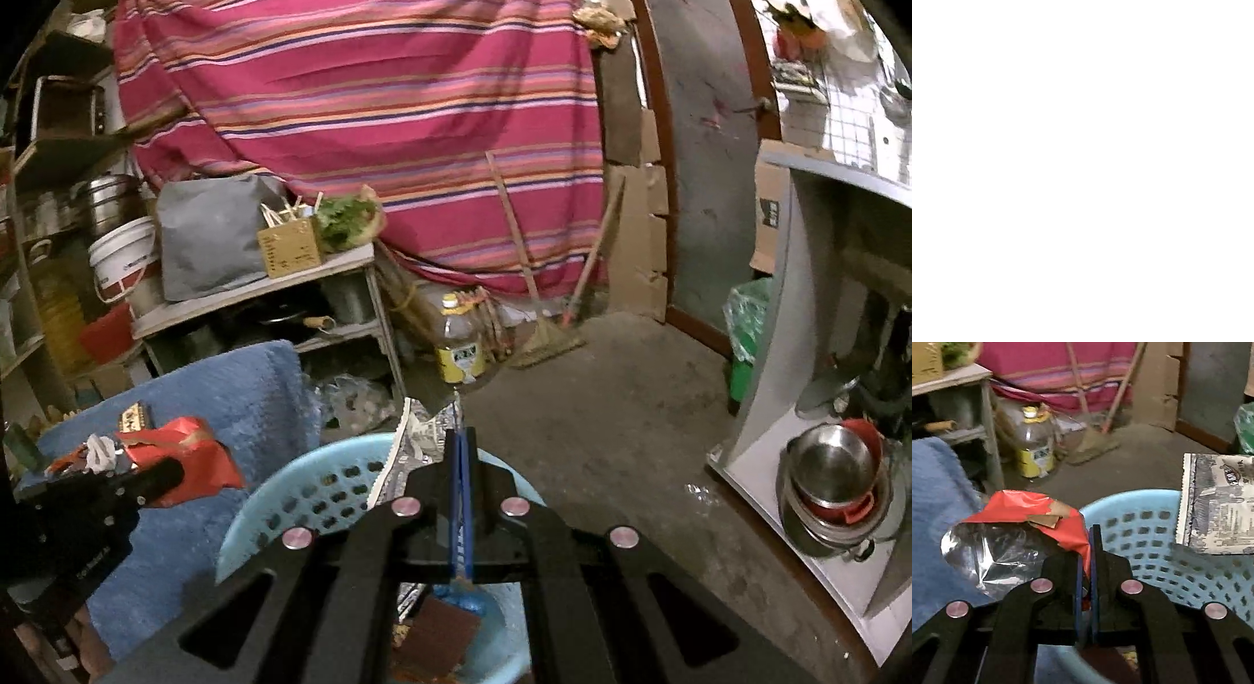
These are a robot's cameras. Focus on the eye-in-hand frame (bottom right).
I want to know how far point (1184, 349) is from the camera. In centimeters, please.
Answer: 125.9 cm.
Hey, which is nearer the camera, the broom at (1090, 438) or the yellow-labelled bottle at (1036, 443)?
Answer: The yellow-labelled bottle.
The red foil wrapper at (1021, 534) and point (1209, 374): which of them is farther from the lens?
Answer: Point (1209, 374).
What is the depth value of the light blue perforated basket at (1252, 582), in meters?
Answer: 0.267 m.
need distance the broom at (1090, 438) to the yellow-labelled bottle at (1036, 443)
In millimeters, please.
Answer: 370 mm.
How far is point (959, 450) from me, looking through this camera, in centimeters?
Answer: 93.1 cm.
